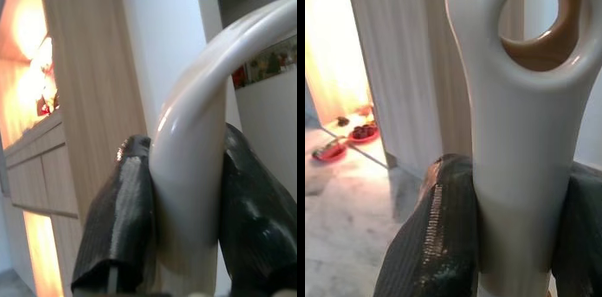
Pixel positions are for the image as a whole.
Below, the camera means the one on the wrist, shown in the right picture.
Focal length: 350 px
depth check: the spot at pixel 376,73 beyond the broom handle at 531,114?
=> Yes
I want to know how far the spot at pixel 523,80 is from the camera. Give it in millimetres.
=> 59 mm
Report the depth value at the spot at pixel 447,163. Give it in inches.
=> 3.5 in
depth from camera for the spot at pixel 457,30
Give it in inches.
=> 2.5 in
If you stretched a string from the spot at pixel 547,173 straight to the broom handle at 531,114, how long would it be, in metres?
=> 0.013 m
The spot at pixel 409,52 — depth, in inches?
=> 40.3 in
